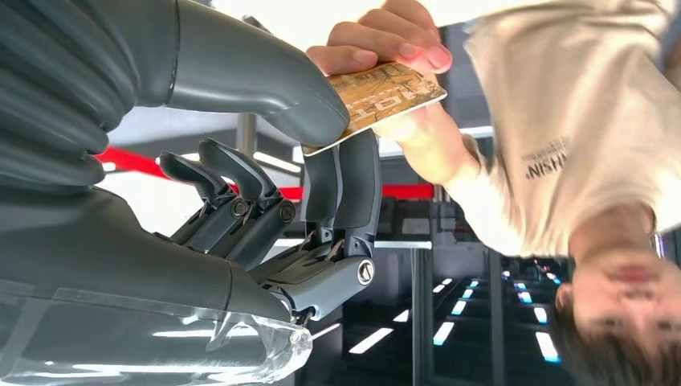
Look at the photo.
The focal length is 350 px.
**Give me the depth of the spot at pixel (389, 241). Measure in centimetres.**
Close to 89.2 centimetres.

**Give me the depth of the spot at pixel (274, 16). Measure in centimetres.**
Close to 44.9 centimetres.

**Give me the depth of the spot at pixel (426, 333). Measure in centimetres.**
Close to 313.1 centimetres.

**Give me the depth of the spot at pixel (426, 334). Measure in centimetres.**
Close to 312.9 centimetres.

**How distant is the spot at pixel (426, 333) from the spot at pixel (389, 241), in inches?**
Roughly 101.9 inches.

